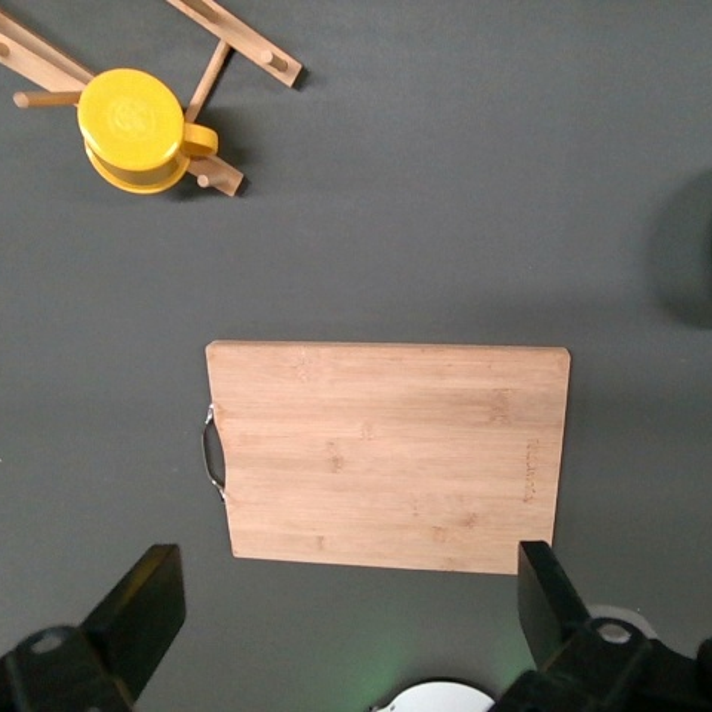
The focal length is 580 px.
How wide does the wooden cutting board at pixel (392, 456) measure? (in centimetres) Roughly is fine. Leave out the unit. 32
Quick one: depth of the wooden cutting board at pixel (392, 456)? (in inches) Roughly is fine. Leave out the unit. 22
